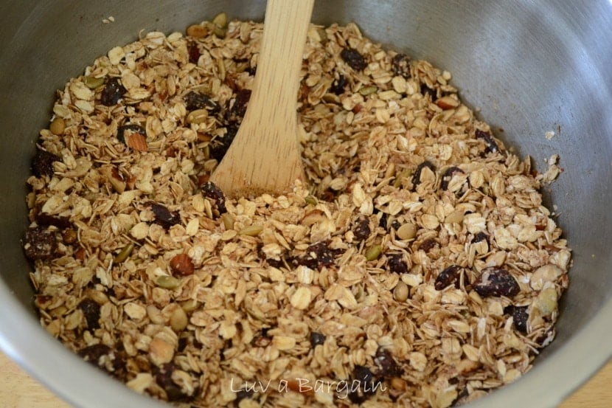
real length of the raisin at (x=496, y=283): 18 mm.
the raisin at (x=496, y=283) width: 11 mm.
